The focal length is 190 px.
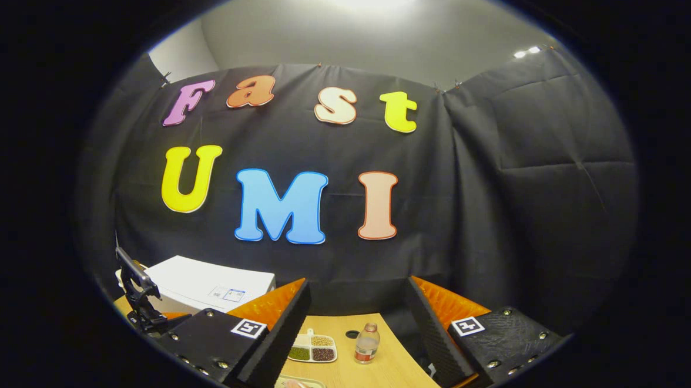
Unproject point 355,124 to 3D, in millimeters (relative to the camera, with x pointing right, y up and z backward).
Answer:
(40, 340, -752)

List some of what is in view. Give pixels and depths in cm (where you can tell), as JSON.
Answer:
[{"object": "small water bottle", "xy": [365, 344]}, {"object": "microwave", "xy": [209, 283], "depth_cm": 35.6}, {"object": "table", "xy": [391, 368]}]

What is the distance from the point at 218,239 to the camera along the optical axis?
586 millimetres

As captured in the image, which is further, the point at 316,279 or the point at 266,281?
the point at 316,279

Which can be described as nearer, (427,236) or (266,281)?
(266,281)

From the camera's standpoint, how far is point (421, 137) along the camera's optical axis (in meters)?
0.779

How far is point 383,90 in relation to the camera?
802 mm

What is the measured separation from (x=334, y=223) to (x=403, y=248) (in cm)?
30.1

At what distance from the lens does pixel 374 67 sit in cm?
84.4

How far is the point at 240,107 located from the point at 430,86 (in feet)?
3.336

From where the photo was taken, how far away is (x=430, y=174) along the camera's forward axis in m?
0.749

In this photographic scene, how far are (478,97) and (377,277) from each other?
100.0cm

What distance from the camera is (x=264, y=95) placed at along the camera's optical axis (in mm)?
666

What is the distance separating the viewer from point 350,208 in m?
0.700

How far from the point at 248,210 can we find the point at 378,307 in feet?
2.240

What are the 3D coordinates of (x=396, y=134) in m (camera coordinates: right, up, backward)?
(0.225, 0.303, -0.776)

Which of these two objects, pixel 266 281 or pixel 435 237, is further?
pixel 435 237

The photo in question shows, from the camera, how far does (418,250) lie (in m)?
0.691
